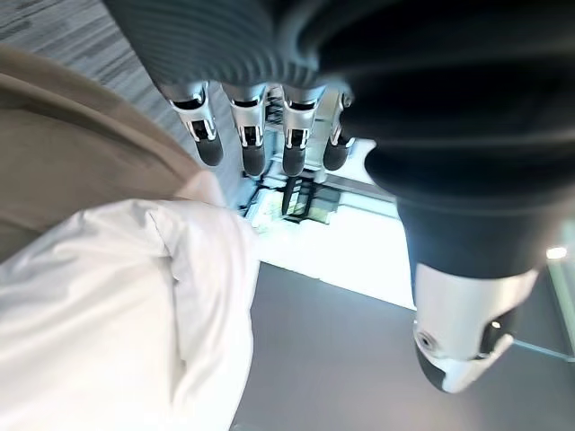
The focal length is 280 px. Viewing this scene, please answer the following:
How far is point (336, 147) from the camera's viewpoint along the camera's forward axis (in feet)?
0.484

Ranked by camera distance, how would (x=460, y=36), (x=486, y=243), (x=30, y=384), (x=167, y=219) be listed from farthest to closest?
(x=167, y=219) > (x=30, y=384) > (x=486, y=243) > (x=460, y=36)

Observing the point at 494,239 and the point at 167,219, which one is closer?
the point at 494,239

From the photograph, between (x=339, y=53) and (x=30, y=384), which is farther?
(x=30, y=384)

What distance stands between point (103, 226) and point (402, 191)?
1.004ft

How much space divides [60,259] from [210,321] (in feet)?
0.781

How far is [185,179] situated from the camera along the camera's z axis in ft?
1.412

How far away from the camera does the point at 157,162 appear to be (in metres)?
0.425

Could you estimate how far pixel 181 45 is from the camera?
70mm

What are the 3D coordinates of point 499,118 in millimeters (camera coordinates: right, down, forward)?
(37, -20, 50)

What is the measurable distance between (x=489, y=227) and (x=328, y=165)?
0.369 ft

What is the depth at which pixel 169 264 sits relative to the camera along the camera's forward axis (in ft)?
1.157

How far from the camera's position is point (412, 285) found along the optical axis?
92mm

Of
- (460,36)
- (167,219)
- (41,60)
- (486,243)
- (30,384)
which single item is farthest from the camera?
(41,60)

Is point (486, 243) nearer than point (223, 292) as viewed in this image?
Yes

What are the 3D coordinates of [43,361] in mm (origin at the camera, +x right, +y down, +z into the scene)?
(-219, 114, 244)

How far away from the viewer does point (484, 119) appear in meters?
0.051

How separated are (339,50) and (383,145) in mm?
24

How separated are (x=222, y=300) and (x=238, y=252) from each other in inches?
3.19

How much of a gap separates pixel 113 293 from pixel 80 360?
0.222ft

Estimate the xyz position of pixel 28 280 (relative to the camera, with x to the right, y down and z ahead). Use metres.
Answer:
(-0.230, 0.043, 0.243)

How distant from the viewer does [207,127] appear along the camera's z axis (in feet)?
0.471

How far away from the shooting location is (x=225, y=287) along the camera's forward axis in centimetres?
45.0
